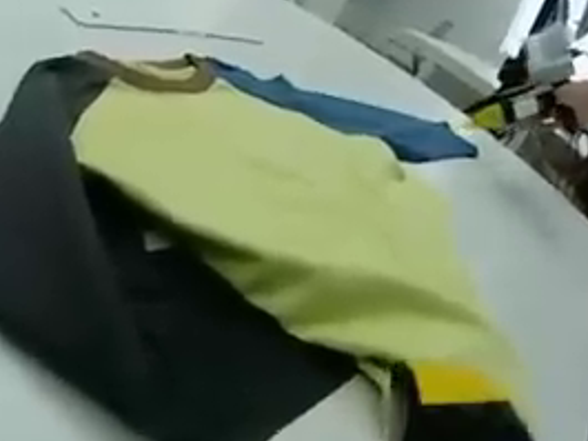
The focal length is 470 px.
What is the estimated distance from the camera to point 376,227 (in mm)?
325

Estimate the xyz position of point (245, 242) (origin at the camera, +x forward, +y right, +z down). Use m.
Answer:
(0.221, -0.023, 0.010)

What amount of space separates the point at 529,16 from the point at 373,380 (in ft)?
15.983

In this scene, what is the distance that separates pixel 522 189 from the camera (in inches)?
26.52

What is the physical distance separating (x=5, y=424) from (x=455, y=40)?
4.990m

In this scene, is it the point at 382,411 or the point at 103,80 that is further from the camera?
the point at 103,80

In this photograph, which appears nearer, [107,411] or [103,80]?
[107,411]

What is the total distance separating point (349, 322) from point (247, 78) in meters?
0.303

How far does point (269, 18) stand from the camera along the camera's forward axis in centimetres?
78.0

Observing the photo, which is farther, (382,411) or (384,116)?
(384,116)

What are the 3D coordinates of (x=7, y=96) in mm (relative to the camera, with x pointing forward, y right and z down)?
(257, -184, -81)

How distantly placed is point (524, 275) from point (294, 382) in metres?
0.317

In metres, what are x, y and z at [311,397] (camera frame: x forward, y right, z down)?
(0.194, 0.011, 0.076)

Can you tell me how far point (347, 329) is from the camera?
223mm

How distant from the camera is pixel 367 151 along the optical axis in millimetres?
424

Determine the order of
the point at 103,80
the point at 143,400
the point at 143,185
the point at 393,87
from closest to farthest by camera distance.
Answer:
1. the point at 143,400
2. the point at 143,185
3. the point at 103,80
4. the point at 393,87

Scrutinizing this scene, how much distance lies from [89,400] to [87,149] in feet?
0.500

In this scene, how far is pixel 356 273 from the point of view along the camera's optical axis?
235mm

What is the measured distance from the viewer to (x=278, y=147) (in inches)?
14.17

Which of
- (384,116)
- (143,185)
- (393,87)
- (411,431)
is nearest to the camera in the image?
(411,431)

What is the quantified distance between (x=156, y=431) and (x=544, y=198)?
2.423ft

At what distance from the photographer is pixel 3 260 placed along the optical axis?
16.3 centimetres

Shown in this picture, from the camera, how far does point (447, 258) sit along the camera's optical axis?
350 millimetres
